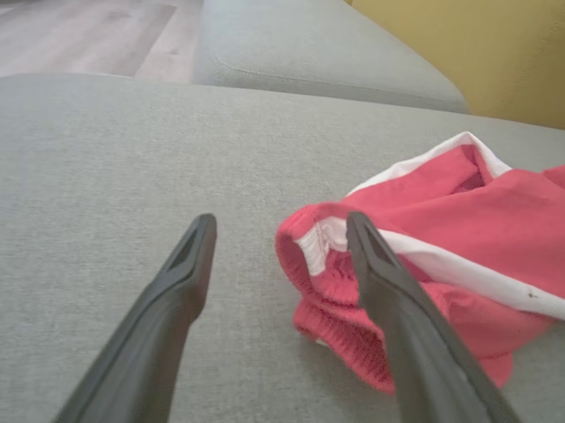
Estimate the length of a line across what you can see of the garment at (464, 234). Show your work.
Actual span: about 16.3 cm
Opposite edges: (435, 146), (510, 373)
Span in the image = sqrt((510 - 435)^2 + (373 - 146)^2) = 239 px
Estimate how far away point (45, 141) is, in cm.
25.5
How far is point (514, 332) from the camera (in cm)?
15.7
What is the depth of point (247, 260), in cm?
19.3
